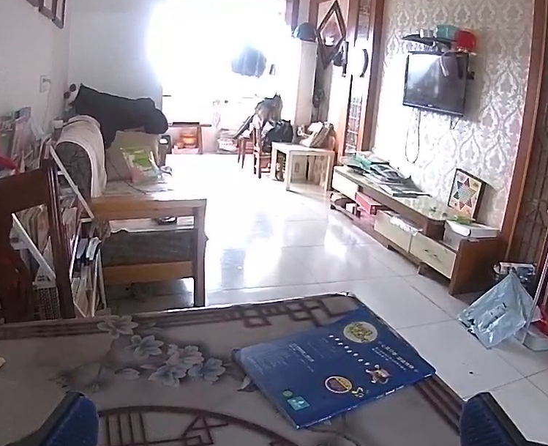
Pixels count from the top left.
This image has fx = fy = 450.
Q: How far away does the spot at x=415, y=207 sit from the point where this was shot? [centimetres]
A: 301.6 centimetres.
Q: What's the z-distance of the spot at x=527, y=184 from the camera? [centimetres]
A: Close to 239.5 centimetres.
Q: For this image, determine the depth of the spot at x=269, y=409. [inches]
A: The spot at x=269, y=409 sits about 21.1 inches away.
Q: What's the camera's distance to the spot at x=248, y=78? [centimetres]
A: It's roughly 529.0 centimetres from the lens.
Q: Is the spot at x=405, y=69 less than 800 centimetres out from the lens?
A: Yes
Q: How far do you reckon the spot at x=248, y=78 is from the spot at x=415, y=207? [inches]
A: I'd say 121.5 inches.
